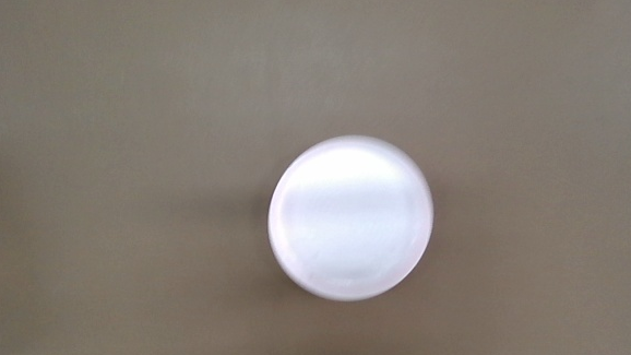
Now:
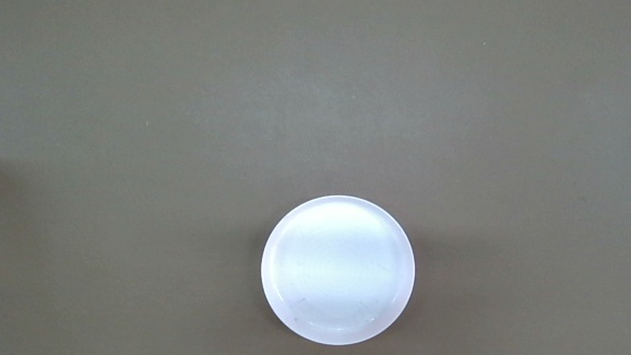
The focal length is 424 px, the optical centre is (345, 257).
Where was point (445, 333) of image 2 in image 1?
[465, 276]
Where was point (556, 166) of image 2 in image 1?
[570, 87]
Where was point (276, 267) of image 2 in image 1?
[286, 221]
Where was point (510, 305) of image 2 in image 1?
[528, 240]
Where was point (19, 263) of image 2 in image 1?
[2, 248]
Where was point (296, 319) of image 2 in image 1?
[311, 276]
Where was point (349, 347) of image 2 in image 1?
[367, 301]
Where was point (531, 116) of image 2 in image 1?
[541, 34]
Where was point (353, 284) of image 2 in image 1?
[366, 234]
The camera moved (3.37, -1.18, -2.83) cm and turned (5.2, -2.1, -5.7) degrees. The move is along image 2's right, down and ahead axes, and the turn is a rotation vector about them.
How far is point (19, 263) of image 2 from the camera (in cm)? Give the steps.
In image 1: (2, 248)
Lens distortion: small
Without the rotation = (2, 248) rotated by (-5.2, 2.1, 5.7) degrees = (28, 254)
Disparity in x = 28 − 19 = 9 px, too small to triangulate
Depth ≈ 51.7 cm
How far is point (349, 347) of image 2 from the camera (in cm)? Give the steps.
In image 1: (367, 301)
Lens distortion: small
Without the rotation = (367, 301) rotated by (-5.2, 2.1, 5.7) degrees = (377, 343)
Disparity in x = 377 − 349 = 28 px
Pixels from centre = 377 − 345 = 32 px
Depth = (focal length × move right − pixels from centre × move ahead) / disparity = (424 × 3.37 − 32 × (-2.83)) / 28 = (1428.88 − (-90.56)) / 28 = 1519.44 / 28 = 54.3 cm
